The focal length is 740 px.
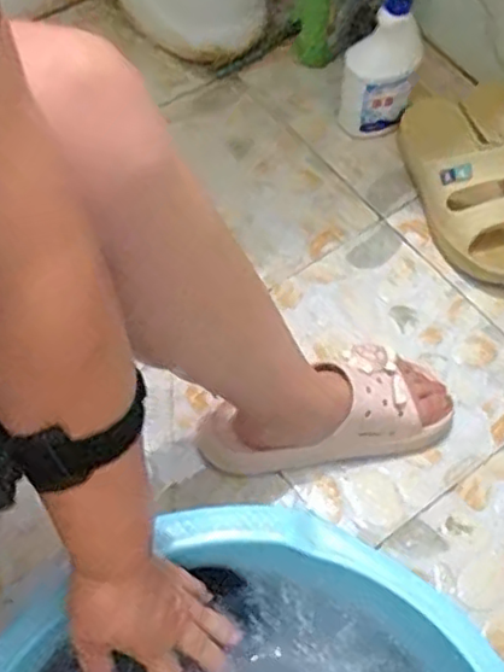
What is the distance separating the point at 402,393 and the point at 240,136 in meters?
0.433

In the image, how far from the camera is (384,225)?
2.973 ft

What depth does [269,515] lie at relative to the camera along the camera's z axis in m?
0.526

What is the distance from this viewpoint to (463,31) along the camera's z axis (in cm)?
98.1

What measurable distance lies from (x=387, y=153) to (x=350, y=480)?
1.476 ft

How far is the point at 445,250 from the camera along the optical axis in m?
0.867

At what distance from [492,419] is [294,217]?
1.102 feet

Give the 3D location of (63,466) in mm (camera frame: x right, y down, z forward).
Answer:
(-92, 65, 366)

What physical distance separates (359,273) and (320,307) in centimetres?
6.7

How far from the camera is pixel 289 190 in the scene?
93.3 cm

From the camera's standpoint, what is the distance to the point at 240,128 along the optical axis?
38.68 inches

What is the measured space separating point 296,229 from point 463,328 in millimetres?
229

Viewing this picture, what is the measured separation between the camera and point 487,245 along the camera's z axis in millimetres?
862

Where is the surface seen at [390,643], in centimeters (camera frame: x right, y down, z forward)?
(10.1, 22.4, 51.2)

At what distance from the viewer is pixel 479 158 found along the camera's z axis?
87.0 centimetres

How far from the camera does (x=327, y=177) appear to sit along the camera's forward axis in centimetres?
94.7

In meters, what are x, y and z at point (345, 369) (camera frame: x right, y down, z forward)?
(0.090, 0.034, 0.702)
